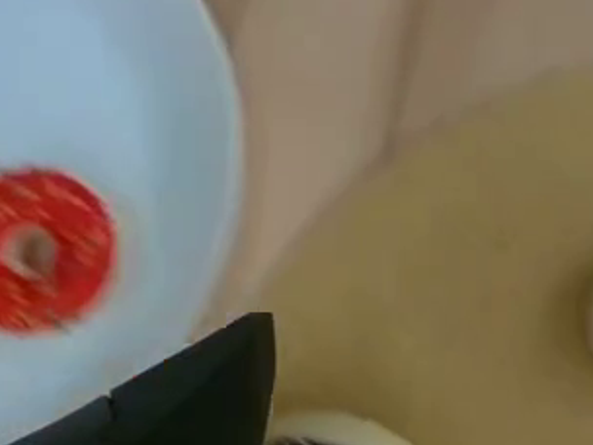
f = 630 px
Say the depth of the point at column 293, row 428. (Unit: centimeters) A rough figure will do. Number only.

19

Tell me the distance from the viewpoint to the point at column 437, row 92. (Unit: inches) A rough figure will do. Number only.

8

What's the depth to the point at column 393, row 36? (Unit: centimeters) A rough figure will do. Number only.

22

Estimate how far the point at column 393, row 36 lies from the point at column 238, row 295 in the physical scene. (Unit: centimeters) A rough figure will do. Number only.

10

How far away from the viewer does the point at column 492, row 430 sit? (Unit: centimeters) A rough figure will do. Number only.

19

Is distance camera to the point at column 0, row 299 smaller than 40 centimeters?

Yes

